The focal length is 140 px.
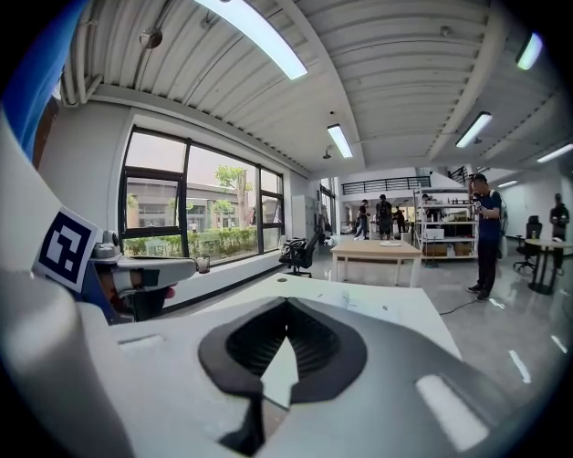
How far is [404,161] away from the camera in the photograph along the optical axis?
3034 mm

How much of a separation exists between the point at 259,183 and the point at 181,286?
2.62 m

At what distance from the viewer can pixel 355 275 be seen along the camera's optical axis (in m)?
2.52

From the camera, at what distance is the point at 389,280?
2.05 m

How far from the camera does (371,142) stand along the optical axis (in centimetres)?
257.8

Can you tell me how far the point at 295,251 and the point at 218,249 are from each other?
1.41m

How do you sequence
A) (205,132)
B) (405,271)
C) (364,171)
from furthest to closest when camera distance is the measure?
(364,171) > (405,271) > (205,132)

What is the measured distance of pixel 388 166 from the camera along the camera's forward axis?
334.1 centimetres

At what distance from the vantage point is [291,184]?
383.1 centimetres

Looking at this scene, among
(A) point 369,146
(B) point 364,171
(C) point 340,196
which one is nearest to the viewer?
(A) point 369,146

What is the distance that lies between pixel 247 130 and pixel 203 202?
5.142 ft

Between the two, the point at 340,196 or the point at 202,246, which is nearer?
the point at 202,246

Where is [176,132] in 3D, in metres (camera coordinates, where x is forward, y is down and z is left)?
(1.543, -1.495, 1.706)

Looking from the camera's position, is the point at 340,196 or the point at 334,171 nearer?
the point at 334,171

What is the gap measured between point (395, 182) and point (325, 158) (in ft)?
10.77

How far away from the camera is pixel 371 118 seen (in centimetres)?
179.9

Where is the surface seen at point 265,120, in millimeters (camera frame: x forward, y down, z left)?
(2018, -1872, 374)

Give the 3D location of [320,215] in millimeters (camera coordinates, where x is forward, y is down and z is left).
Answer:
(4701, -462, -1190)

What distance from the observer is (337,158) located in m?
3.53

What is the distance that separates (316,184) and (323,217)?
4.563 ft

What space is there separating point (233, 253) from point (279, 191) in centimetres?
219.3

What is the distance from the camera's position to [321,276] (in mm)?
2647

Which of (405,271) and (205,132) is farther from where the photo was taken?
(405,271)
